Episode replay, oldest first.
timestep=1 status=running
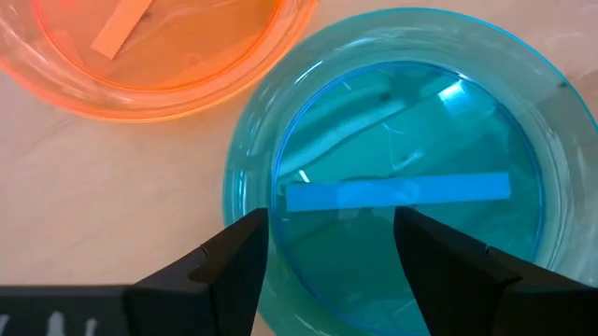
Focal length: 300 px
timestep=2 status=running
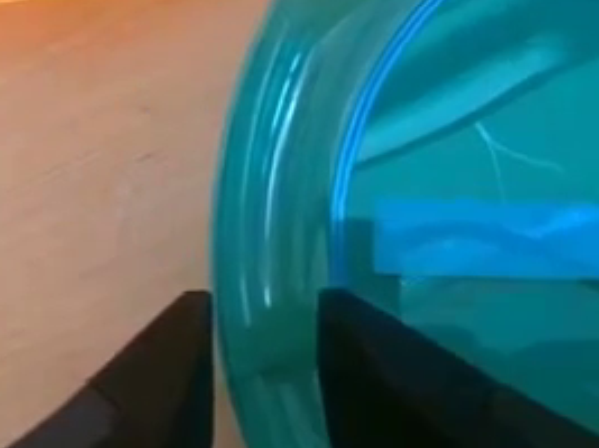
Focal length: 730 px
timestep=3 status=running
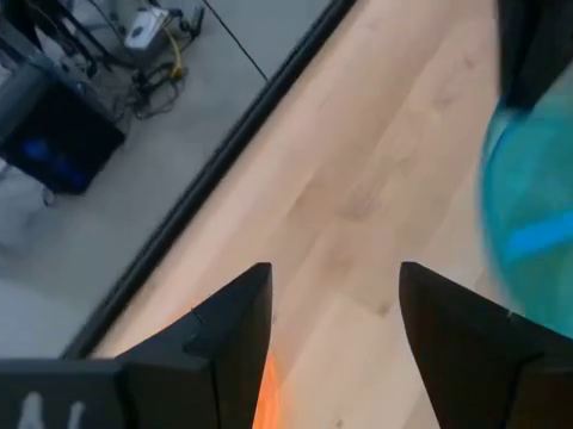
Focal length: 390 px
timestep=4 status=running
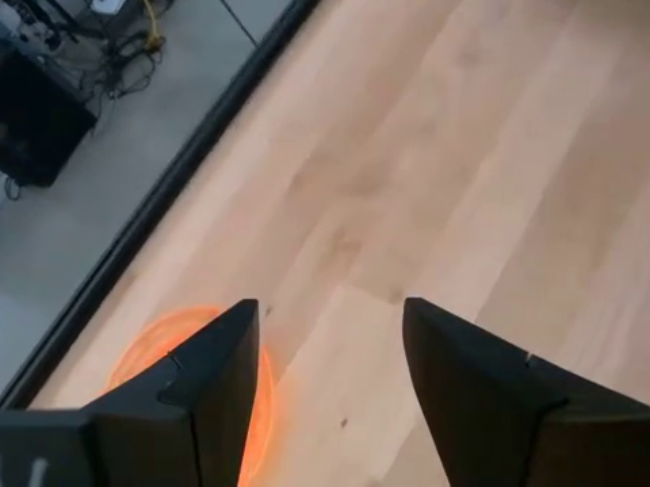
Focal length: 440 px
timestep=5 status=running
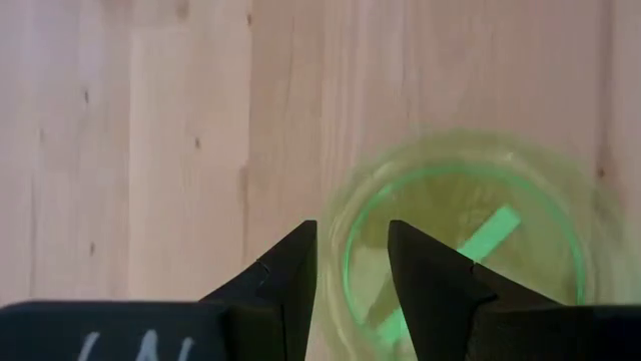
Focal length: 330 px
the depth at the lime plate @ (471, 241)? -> 171 mm
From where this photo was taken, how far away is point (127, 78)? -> 225 mm
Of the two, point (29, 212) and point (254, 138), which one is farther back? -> point (29, 212)
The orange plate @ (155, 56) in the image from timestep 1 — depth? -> 138 mm
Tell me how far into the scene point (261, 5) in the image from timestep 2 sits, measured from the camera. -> 120 mm
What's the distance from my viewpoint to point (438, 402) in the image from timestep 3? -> 82 mm
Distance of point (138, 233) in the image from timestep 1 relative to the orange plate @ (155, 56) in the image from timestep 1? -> 80 mm
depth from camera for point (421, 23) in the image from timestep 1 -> 138 mm
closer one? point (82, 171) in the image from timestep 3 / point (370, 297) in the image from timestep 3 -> point (370, 297) in the image from timestep 3
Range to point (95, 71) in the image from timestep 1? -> 136 mm
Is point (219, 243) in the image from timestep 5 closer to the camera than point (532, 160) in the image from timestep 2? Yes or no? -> no
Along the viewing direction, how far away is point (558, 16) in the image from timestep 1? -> 145 mm
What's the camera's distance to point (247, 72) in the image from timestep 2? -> 118 mm
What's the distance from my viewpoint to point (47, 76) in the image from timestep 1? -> 131 mm
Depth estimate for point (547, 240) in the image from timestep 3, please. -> 175 mm
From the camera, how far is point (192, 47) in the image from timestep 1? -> 139 mm
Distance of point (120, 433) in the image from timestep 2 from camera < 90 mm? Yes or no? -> yes
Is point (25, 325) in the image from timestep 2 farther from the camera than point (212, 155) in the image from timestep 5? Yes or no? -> no
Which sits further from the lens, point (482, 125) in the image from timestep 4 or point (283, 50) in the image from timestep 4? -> point (283, 50) in the image from timestep 4
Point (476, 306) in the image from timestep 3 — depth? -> 76 mm
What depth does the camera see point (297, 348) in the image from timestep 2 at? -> 111 mm
